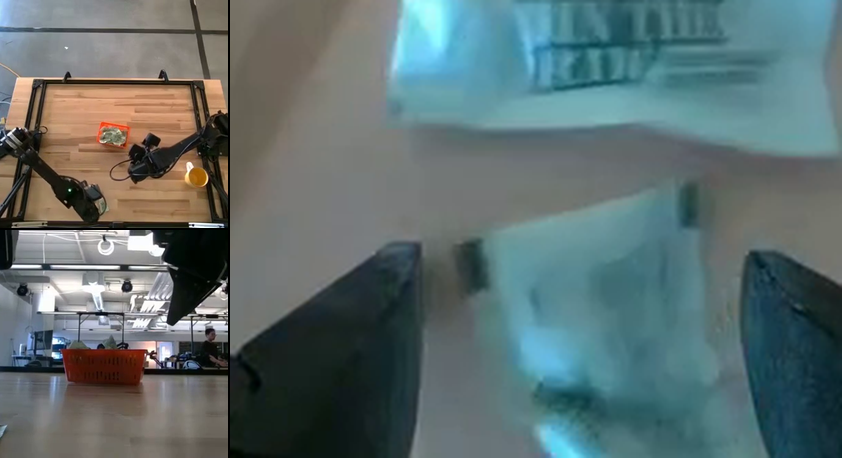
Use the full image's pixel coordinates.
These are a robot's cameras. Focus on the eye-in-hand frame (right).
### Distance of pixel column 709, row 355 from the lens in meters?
0.124 m

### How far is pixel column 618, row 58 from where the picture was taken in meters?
0.113 m

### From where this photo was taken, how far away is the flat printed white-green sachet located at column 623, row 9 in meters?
0.112 m

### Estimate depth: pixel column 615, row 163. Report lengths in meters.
0.118 m

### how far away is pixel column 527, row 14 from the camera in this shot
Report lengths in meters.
0.108 m

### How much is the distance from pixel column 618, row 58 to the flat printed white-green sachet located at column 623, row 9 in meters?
0.006 m

